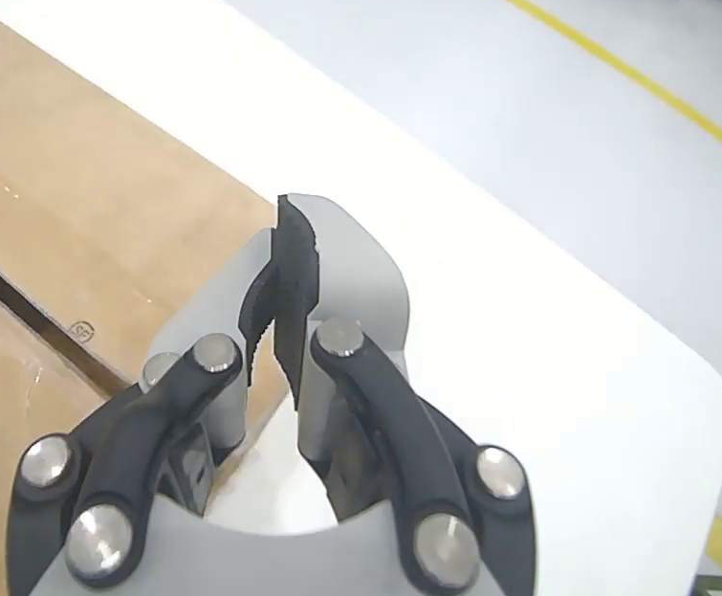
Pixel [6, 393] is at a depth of 16.4 cm.
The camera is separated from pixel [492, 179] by 143.1 cm.
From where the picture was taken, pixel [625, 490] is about 42.6 cm away.
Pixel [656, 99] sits 189.3 cm from the camera.
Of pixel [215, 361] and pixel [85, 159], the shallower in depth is pixel [215, 361].
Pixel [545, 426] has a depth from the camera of 42.7 cm.
